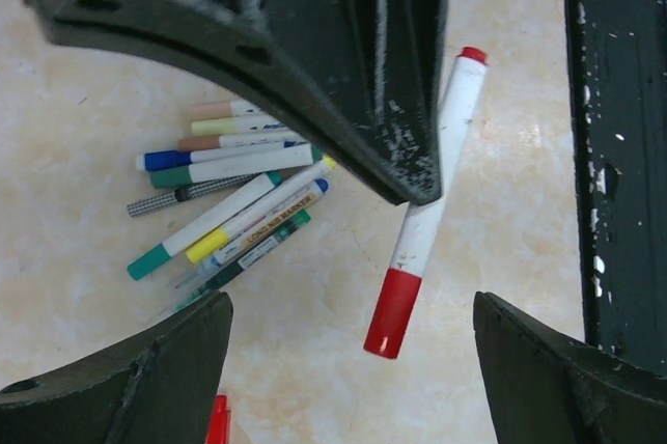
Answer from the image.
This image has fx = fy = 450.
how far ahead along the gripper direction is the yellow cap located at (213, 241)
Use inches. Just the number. 4.8
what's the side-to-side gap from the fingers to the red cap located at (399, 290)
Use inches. right 0.7
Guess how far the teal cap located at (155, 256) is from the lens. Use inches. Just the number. 12.0
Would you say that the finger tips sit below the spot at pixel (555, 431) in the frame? no
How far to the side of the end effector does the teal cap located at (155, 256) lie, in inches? left 5.3
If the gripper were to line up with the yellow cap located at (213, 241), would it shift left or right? left
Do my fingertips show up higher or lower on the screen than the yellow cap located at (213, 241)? lower
